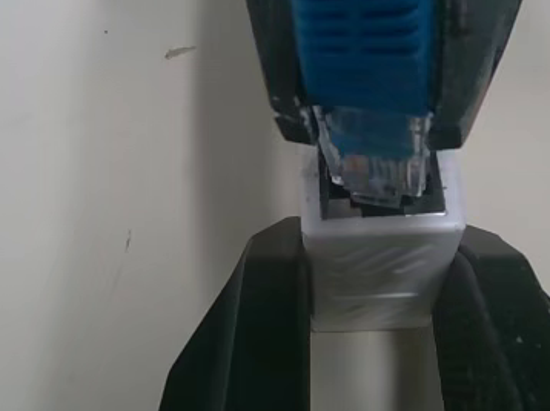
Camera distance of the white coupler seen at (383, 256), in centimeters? Around 7.9 centimeters
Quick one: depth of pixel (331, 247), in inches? Around 3.1 inches
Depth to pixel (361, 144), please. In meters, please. Around 0.065 meters
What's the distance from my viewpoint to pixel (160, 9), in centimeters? Around 14.0 centimeters
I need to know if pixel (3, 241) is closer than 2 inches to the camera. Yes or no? No
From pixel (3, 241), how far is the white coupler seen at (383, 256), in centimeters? Around 7.0 centimeters
